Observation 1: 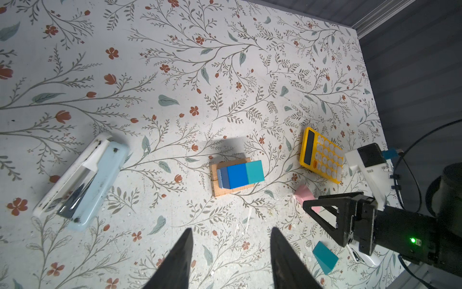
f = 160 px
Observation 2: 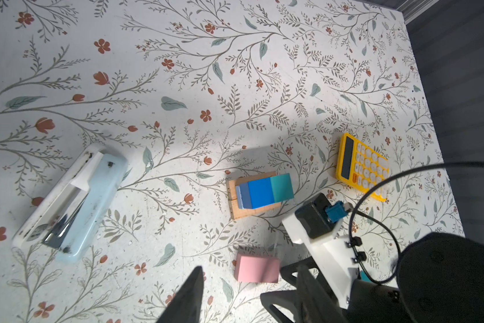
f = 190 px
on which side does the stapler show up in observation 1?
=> Left.
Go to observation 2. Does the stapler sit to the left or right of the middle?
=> Left.
